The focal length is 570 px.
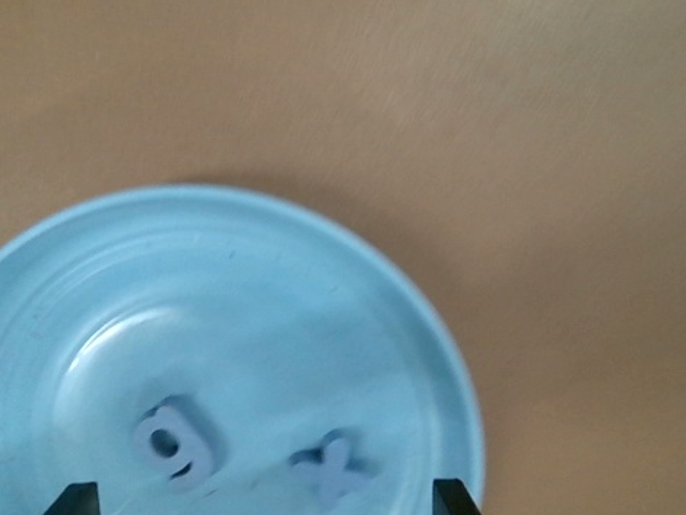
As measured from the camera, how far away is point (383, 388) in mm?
207

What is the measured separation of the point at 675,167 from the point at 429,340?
10.8 centimetres

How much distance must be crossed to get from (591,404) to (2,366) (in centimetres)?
22.4

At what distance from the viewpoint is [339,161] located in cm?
20.4

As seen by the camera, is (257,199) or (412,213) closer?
(257,199)

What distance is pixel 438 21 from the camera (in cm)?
20.0

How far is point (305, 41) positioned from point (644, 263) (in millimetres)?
147

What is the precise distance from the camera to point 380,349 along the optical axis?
0.20 meters

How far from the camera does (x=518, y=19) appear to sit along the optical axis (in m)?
0.20

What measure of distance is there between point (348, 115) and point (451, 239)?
0.191 feet

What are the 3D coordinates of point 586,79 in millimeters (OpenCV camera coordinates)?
(84, -62, 205)

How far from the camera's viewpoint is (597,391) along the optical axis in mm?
222

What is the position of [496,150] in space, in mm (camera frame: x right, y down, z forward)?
(54, -38, 207)

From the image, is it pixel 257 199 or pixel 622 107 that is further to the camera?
pixel 622 107

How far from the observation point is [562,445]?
0.737 ft

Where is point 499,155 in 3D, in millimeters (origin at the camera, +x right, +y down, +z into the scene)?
(56, -36, 207)

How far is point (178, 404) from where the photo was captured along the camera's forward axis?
0.21 meters

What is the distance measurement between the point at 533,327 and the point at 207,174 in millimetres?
134

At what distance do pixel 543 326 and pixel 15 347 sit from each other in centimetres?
19.6

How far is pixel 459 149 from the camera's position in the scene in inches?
8.12
